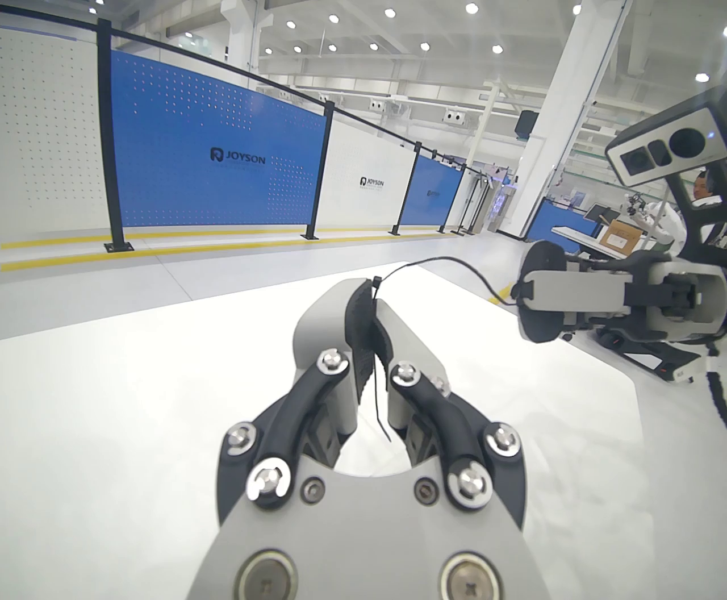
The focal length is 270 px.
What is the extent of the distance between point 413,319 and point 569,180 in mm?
5821

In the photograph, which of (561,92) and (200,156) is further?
(561,92)

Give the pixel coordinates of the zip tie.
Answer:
[439,259]

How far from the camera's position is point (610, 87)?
12.567ft

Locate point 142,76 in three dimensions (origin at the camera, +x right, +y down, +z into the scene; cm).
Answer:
(-122.1, -120.5, 133.6)

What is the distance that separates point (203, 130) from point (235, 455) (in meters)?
2.190

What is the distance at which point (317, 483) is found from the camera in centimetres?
6.1

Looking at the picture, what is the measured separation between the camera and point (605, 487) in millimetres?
276

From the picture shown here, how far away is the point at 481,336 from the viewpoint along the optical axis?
51.9cm

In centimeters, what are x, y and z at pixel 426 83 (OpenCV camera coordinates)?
(108.7, -408.1, 493.7)

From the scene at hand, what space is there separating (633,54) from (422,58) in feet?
10.773

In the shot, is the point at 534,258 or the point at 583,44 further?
the point at 583,44

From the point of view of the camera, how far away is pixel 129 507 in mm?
174

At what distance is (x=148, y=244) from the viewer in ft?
5.855

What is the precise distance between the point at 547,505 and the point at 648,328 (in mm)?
221

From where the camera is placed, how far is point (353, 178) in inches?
107.60

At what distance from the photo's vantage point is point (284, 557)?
0.048 metres

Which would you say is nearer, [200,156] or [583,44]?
[200,156]
